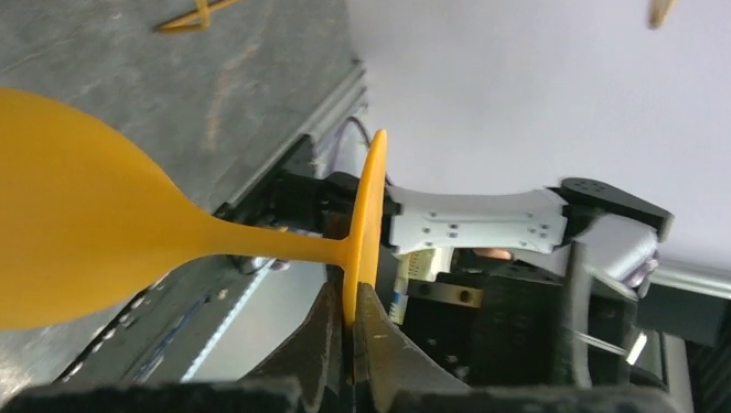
Operator: Please determine whether the surface at (647,155) is closer to the camera than the surface at (261,98).
Robot: nope
Operator: What is the true 3D distance from the surface at (647,155) to the surface at (260,55)? (in cm) Number only.
Robot: 56
Operator: depth from camera for the surface at (152,49)
(in cm) Number only.
Robot: 36
Operator: What depth does the camera see the surface at (640,238) at? (in cm) Number only.
Robot: 46
Operator: What is the distance between the camera and the surface at (266,268)? (in cm) Number only.
Robot: 58
Operator: How far back from the lens is the surface at (225,291)? (in cm) Number only.
Robot: 50
Operator: How far is the surface at (260,55) from me, looking through this camera? (in cm) Number only.
Robot: 49
